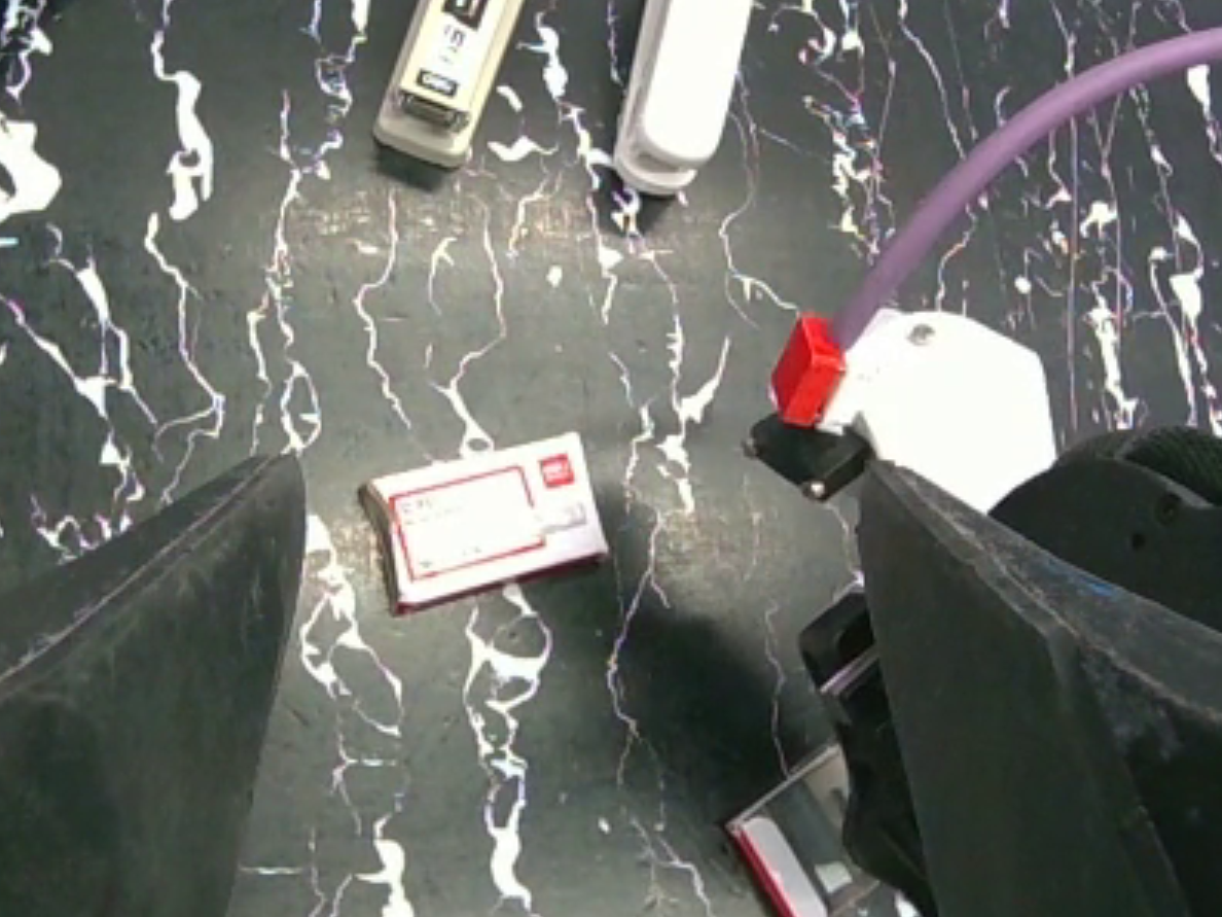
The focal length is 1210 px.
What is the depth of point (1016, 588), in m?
0.104
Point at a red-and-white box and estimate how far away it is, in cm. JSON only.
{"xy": [489, 520], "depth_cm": 36.7}
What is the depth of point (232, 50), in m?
0.405
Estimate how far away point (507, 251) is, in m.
0.410
